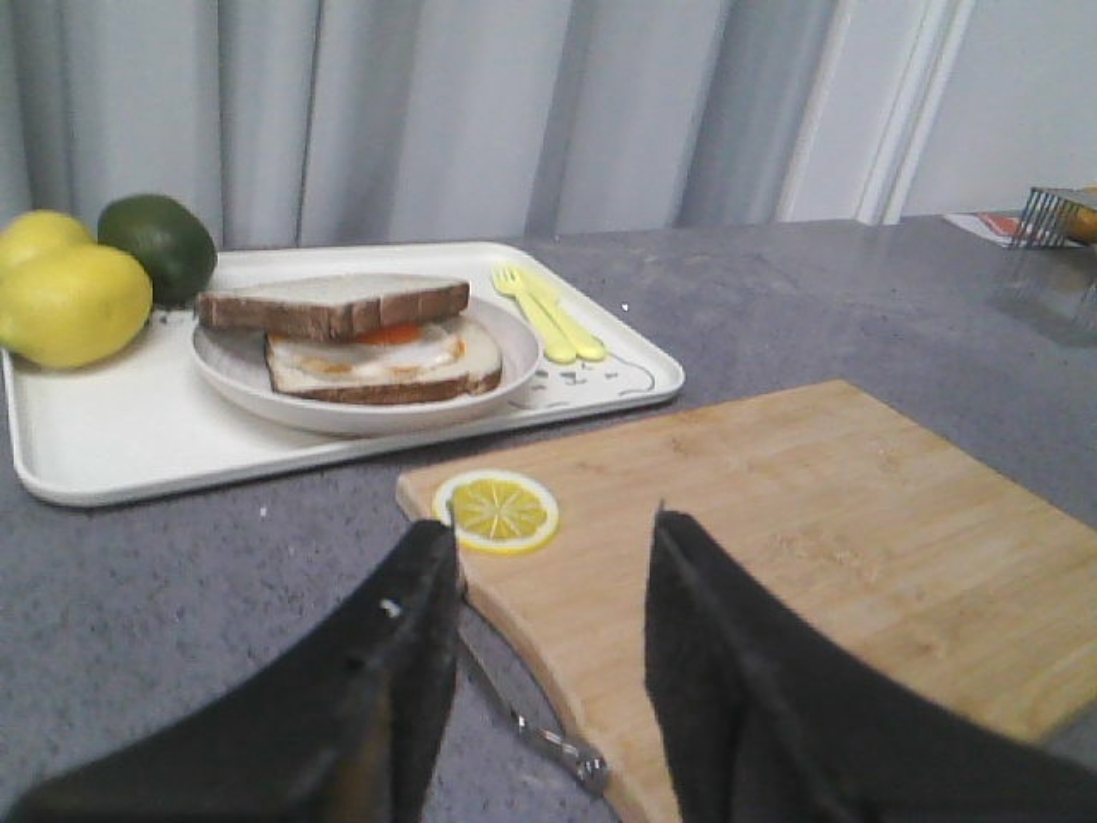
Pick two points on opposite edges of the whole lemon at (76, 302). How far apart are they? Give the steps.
Real size ≈ 6.5 cm
Edges: (76, 246), (76, 366)
Size in pixels = 366 - 246 = 120 px
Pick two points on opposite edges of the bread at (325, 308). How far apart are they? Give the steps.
Real size ≈ 14.9 cm
Edges: (200, 319), (466, 297)
Size in pixels = sqrt((466 - 200)^2 + (319 - 297)^2) = 267 px
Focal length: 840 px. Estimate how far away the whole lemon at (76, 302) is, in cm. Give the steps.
Distance = focal length * real size / size in pixels = 840 * 6.5 / 120 = 45.5 cm
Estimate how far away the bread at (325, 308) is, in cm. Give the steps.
Distance = focal length * real size / size in pixels = 840 * 14.9 / 267 = 46.9 cm
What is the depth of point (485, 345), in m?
0.510
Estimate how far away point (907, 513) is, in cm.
43.8
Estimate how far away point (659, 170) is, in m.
0.874
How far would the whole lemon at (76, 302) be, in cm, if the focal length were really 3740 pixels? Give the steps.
Distance = focal length * real size / size in pixels = 3740 * 6.5 / 120 = 202.6 cm
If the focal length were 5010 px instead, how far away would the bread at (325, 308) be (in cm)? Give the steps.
Distance = focal length * real size / size in pixels = 5010 * 14.9 / 267 = 279.6 cm
